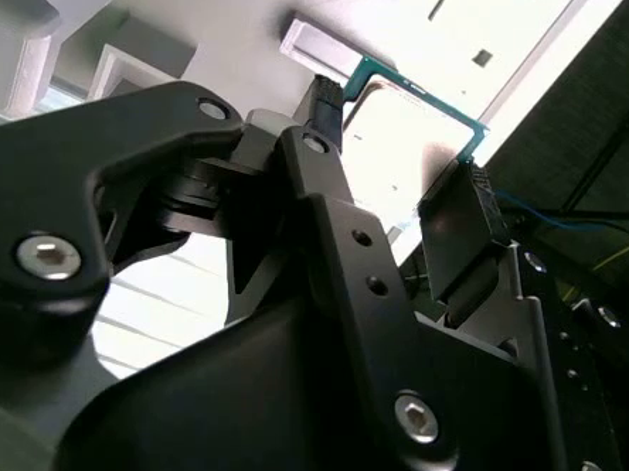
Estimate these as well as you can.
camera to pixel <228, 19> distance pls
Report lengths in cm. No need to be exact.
It's roughly 27 cm from the lens.
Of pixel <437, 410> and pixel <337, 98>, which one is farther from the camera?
Pixel <337, 98>, I'd say.
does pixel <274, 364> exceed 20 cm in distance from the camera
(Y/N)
N
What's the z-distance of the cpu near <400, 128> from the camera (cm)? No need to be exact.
15 cm or so.
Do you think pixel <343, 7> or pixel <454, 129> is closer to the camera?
Going with pixel <454, 129>.
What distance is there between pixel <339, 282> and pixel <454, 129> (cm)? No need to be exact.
Around 8 cm.
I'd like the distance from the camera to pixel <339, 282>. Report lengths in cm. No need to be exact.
Depth: 8 cm.
